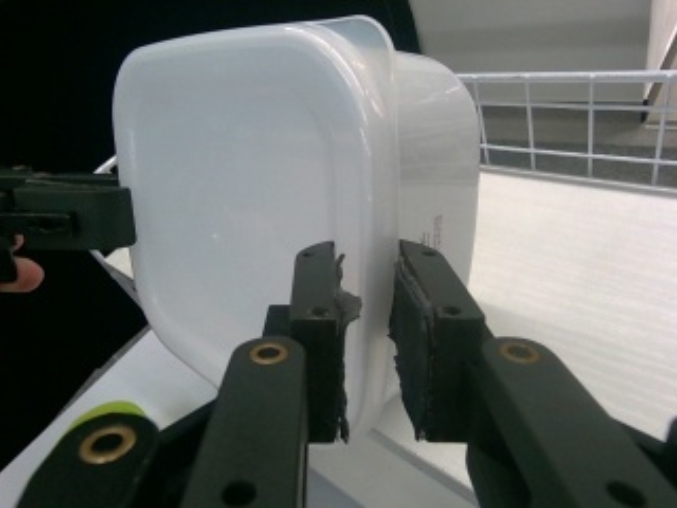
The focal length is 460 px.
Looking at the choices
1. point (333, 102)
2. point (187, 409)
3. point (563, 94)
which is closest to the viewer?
point (333, 102)

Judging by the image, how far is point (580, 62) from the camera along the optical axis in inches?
59.64

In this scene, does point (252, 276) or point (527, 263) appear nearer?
point (252, 276)

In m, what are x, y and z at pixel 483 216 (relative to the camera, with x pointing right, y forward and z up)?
(0.069, 0.222, 0.018)

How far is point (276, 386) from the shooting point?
6.0cm

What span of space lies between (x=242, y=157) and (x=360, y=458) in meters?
0.281

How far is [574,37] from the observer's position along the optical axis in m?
1.472

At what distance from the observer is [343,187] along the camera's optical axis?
0.104 metres

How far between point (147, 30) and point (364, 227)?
1.188m

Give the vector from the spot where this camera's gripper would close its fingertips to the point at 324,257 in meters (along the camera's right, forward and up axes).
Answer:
(-0.008, -0.014, 0.006)

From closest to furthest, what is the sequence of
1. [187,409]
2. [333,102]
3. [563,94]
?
[333,102] < [187,409] < [563,94]

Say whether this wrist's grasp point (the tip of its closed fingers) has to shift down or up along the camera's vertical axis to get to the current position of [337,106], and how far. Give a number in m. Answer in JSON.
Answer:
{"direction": "up", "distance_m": 0.038}

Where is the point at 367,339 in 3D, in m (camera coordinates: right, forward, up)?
(0.007, 0.110, -0.020)

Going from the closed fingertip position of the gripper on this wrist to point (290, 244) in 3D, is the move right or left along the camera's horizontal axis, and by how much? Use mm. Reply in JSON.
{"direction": "left", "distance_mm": 19}

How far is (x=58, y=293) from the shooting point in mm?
1088

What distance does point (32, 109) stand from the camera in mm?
939

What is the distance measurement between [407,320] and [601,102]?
1813 millimetres

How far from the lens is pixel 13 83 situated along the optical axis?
901mm

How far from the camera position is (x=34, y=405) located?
113.6 centimetres

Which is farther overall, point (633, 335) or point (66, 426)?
point (66, 426)

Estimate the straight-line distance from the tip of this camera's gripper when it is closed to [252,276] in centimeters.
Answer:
5.7

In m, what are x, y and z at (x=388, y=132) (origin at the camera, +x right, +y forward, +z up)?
(0.011, 0.099, 0.026)

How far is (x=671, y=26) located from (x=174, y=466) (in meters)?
2.020

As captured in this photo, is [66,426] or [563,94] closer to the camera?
[66,426]

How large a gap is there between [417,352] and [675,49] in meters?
2.115

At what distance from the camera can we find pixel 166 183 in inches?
6.92

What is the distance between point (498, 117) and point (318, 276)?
1.926 metres
